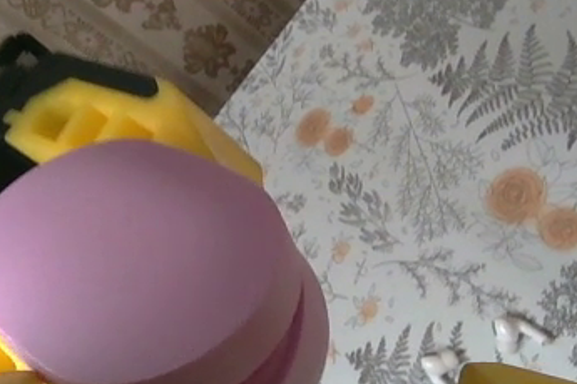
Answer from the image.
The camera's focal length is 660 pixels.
width of the orange rose at pixel x=515, y=194:
37mm.
the orange rose at pixel x=515, y=194 z distance from camera:
438mm.
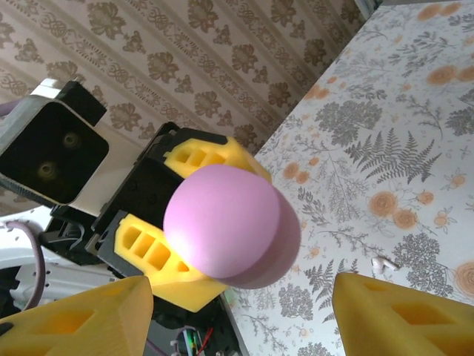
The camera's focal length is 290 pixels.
the orange rose at pixel x=382, y=204 z distance from camera:
435mm.
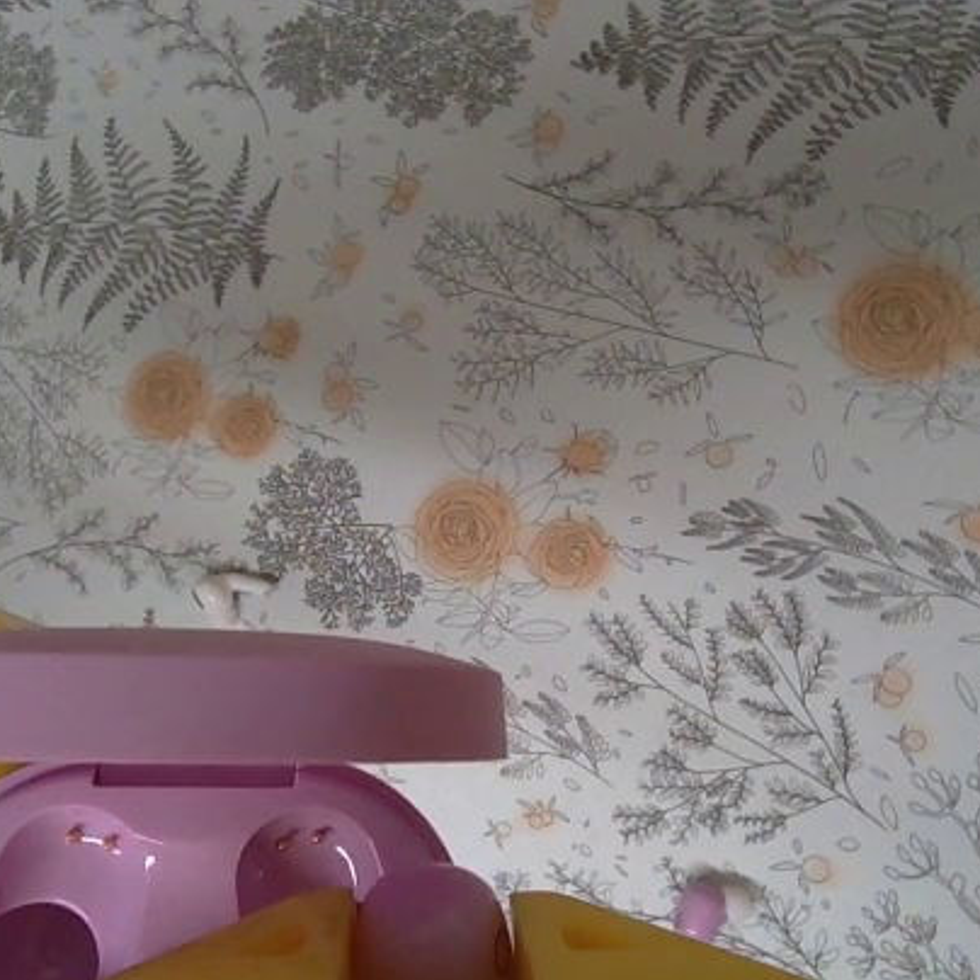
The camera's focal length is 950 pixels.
the orange rose at pixel x=466, y=525 z distance from camera:
369mm.
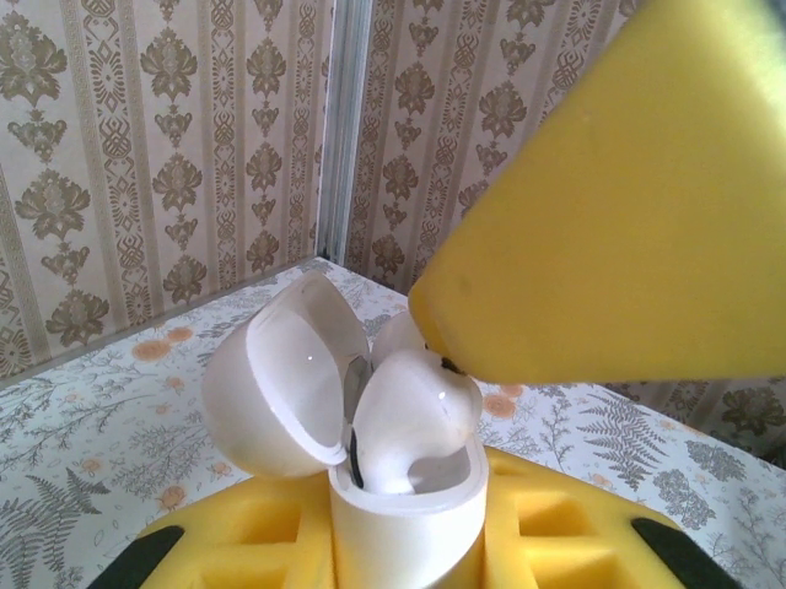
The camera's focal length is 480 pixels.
the white earbud at pixel x=419, y=410 z distance from camera:
56mm.
